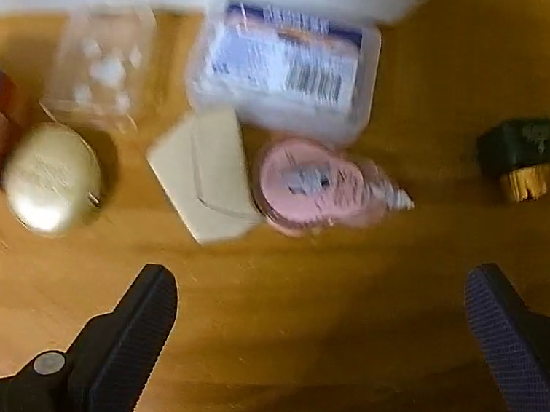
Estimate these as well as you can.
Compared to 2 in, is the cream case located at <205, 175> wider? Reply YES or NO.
NO
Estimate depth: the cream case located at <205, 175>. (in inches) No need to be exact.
8 in
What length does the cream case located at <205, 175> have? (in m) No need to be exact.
0.06 m
